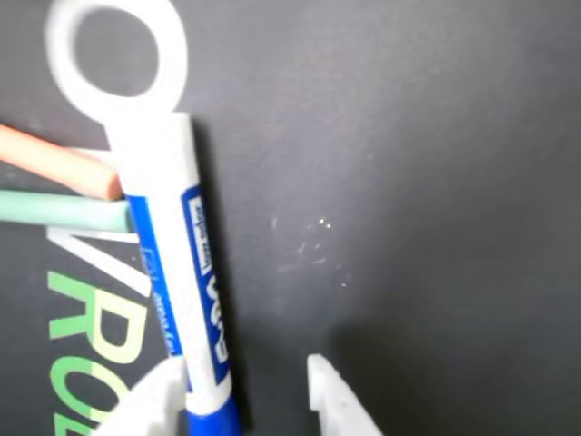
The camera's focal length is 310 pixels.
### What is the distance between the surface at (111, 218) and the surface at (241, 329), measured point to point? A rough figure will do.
around 5cm

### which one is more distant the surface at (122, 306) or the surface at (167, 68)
the surface at (122, 306)

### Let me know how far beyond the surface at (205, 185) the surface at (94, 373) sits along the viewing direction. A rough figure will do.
around 4cm

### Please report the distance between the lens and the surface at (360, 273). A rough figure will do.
around 9cm

